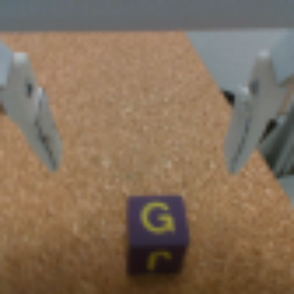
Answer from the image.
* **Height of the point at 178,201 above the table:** 36 mm
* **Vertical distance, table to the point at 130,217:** 35 mm
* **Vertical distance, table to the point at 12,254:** 0 mm
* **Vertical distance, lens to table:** 219 mm
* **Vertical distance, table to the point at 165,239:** 35 mm
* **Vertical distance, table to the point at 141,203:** 36 mm
